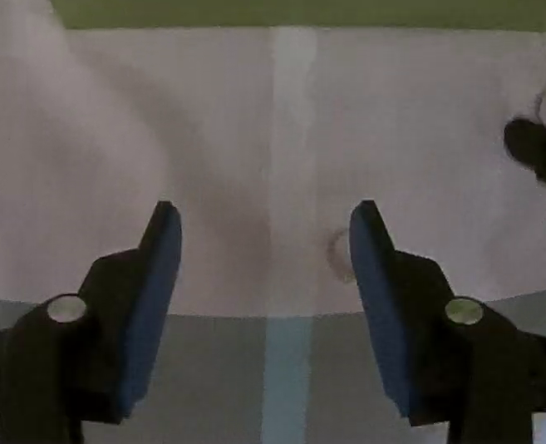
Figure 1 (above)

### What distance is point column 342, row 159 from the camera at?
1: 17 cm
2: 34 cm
1

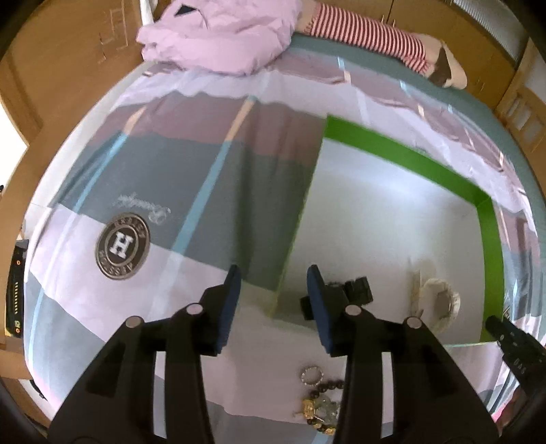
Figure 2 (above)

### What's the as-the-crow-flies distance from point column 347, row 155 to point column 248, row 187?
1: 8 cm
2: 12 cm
2

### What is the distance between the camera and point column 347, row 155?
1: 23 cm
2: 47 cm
1

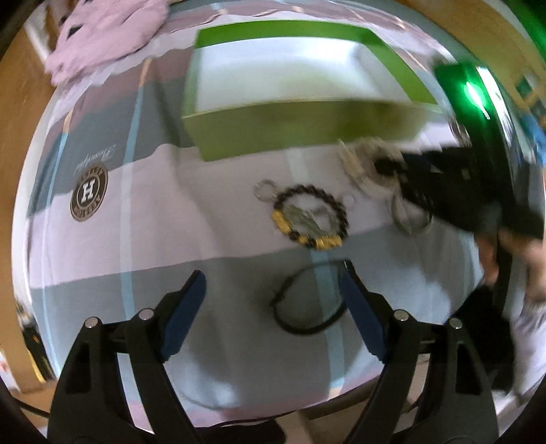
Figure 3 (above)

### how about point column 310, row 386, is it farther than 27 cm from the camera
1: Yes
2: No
2

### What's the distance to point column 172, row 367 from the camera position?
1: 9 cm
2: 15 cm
2

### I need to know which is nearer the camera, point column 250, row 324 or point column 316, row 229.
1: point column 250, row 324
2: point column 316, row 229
1

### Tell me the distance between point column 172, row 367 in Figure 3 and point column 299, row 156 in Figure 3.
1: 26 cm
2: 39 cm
1

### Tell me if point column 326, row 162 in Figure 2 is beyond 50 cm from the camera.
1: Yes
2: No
2

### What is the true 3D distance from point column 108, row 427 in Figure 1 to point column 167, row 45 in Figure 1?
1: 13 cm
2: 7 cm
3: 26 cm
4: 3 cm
1

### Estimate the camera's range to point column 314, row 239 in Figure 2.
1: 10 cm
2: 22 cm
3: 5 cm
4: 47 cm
2

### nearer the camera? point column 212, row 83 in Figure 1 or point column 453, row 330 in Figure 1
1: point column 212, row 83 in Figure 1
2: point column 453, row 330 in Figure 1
2

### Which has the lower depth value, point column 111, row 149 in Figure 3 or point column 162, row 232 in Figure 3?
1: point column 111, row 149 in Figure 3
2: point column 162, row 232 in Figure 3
2

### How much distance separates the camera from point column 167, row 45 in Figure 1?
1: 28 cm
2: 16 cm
2

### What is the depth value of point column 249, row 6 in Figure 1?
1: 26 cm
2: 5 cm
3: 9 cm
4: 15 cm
4

